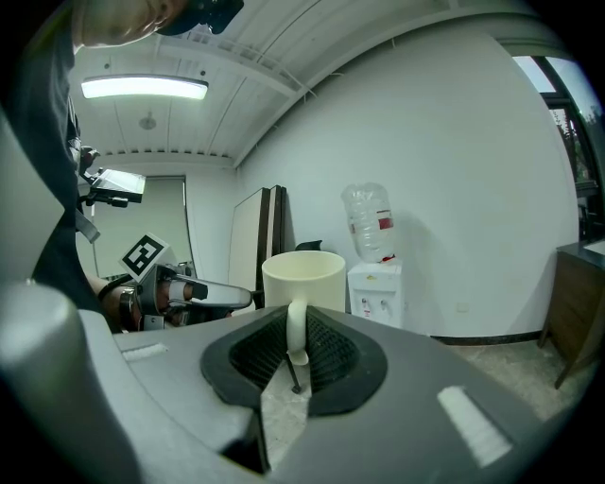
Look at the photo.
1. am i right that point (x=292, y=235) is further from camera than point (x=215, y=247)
no
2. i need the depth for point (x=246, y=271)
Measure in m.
1.56 m
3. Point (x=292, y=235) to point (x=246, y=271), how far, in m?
0.69 m
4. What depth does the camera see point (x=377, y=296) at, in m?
0.69 m
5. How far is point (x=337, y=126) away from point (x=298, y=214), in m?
1.01 m
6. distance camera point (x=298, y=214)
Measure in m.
1.63 m
